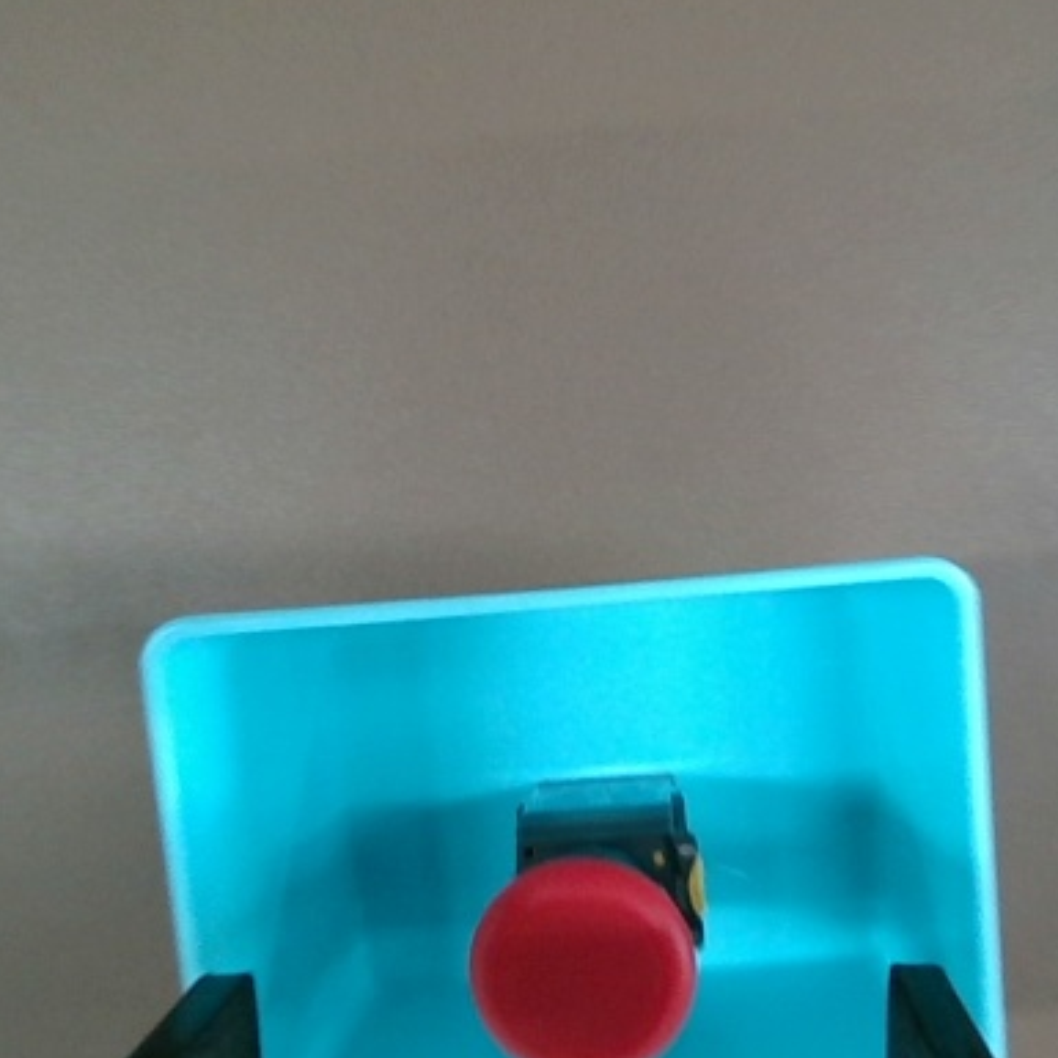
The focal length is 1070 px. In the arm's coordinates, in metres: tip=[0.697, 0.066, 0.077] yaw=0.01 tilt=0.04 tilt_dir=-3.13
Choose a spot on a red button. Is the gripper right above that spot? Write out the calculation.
Red button: pixel (583, 968)
Going straight down, the gripper lands at: (584, 972)
Gap right in the picture ~ 0.000 m
Gap up in the picture ~ 0.000 m
Picture right, in the arm's axes = (cos(yaw), sin(yaw)) = (cos(0.01), sin(0.01)) = (1.000, 0.010)
Picture up, in the arm's axes = (-sin(yaw), cos(yaw)) = (-0.010, 1.000)
Move = gap right * picture right + gap up * picture up = 0.000 * (1.000, 0.010) + 0.000 * (-0.010, 1.000) = (0.000, 0.000) m
Goal = tip + move = (0.697, 0.066) + (0.000, 0.000) = (0.697, 0.066) m
Distance to move = sqrt(0.000**2 + 0.000**2) = 0.000 m
Lined up (within 0.02 m)? 0.000 < 0.02, so yes
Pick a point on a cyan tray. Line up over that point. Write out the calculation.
Cyan tray: pixel (256, 773)
Going straight down, the gripper lands at: (584, 972)
Gap right in the picture ~ -0.069 m
Gap up in the picture ~ 0.023 m
Picture right, in the arm's axes = (cos(yaw), sin(yaw)) = (cos(0.01), sin(0.01)) = (1.000, 0.010)
Picture up, in the arm's axes = (-sin(yaw), cos(yaw)) = (-0.010, 1.000)
Move = gap right * picture right + gap up * picture up = -0.069 * (1.000, 0.010) + 0.023 * (-0.010, 1.000) = (-0.069, 0.022) m
Goal = tip + move = (0.697, 0.066) + (-0.069, 0.022) = (0.628, 0.088) m
Distance to move = sqrt((-0.069)**2 + 0.022**2) = 0.072 m
Lined up before the move (within 0.02 m)? 0.072 >= 0.02, so no
